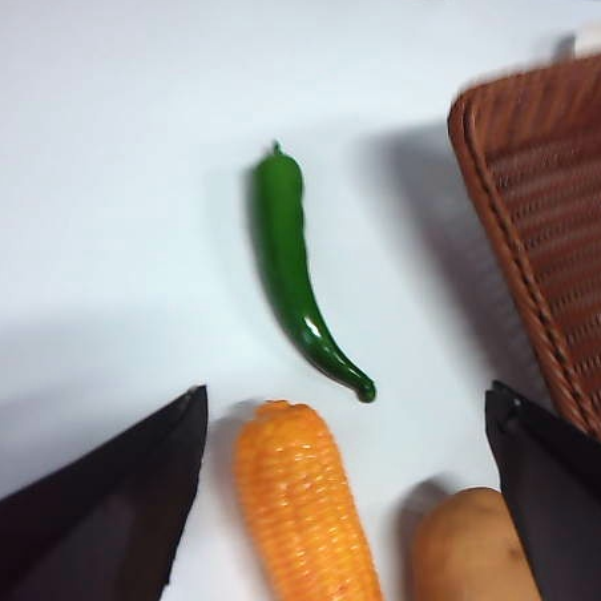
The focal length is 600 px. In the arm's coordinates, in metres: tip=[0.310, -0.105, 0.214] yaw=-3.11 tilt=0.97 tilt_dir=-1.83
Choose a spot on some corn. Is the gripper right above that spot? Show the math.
Corn: at (294, 495)
Where the gripper would land: (193, 542)
Error right in the picture ≈ 0.033 m
Error up in the picture ≈ 0.014 m
Picture right, in the arm's axes = (cos(yaw), sin(yaw)) = (cos(-3.11), sin(-3.11)) = (-1.000, -0.032)
Picture up, in the arm's axes = (-sin(yaw), cos(yaw)) = (0.032, -1.000)
Move = error right · picture right + error up · picture up = 0.033 · (-1.000, -0.032) + 0.014 · (0.032, -1.000) = (-0.033, -0.015) m
Goal = tip + move = (0.310, -0.105) + (-0.033, -0.015) = (0.277, -0.120) m
Distance to move = √((-0.033)² + (-0.015)²) = 0.036 m
Lined up (within 0.02 m)? 0.036 ≥ 0.02, so no
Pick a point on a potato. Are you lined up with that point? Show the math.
Potato: at (468, 557)
Where the gripper would land: (193, 542)
Error right in the picture ≈ 0.116 m
Error up in the picture ≈ -0.009 m
Picture right, in the arm's axes = (cos(yaw), sin(yaw)) = (cos(-3.11), sin(-3.11)) = (-1.000, -0.032)
Picture up, in the arm's axes = (-sin(yaw), cos(yaw)) = (0.032, -1.000)
Move = error right · picture right + error up · picture up = 0.116 · (-1.000, -0.032) + (-0.009) · (0.032, -1.000) = (-0.116, 0.005) m
Goal = tip + move = (0.310, -0.105) + (-0.116, 0.005) = (0.194, -0.100) m
Distance to move = √((-0.116)² + 0.005²) = 0.116 m
Lined up (within 0.02 m)? 0.116 ≥ 0.02, so no
